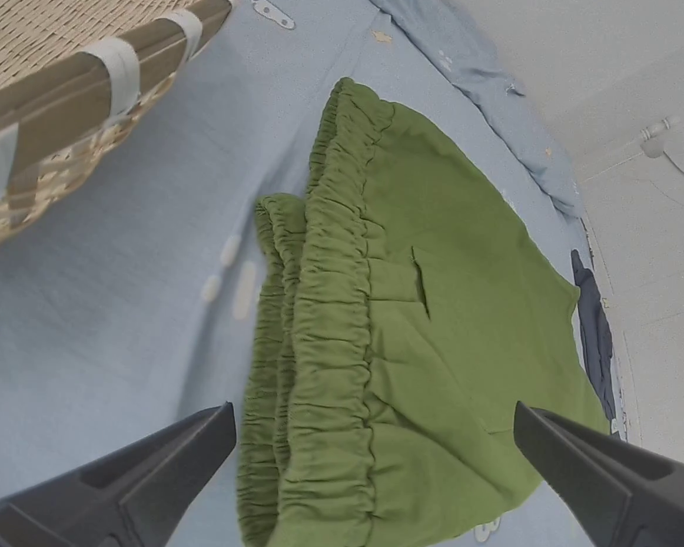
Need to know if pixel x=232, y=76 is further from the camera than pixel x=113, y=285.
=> yep
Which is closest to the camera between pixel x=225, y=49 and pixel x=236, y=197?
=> pixel x=236, y=197
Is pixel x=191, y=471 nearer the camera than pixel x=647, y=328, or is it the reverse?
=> pixel x=191, y=471
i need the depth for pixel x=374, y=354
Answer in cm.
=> 11.2cm
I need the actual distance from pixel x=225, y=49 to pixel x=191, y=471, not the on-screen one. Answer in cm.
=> 22.5cm
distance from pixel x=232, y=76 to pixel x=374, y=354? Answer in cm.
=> 18.0cm
